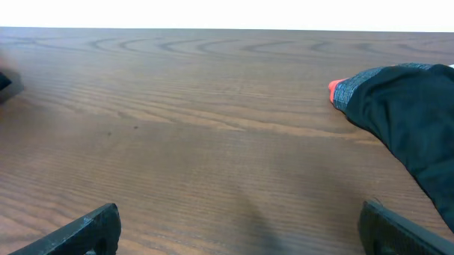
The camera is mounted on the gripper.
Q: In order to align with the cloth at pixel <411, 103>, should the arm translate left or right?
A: That's right.
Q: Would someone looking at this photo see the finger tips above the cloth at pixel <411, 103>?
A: No.
